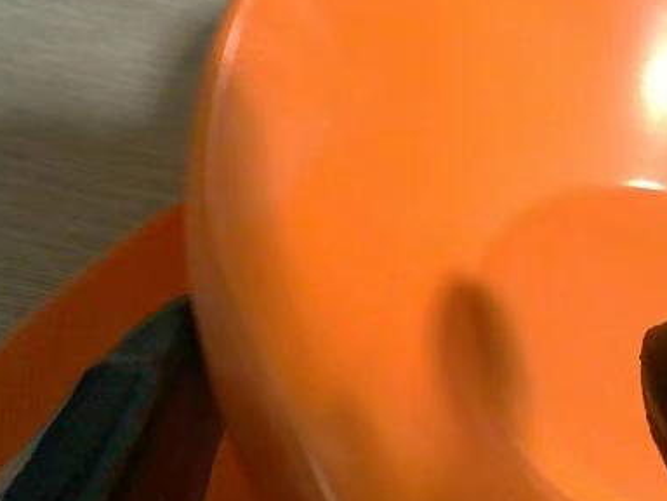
what is distance between the point at (40, 230) and the orange bowl located at (553, 214)
Use centimetres. Format: JSON
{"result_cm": 12.6}

Relative to the camera, is the point at (125, 404) nearer than the point at (26, 207)? Format: JSON
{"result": true}

How far is the point at (278, 420) from where the picture was taken, in centimetres? Format: JSON
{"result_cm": 7.2}

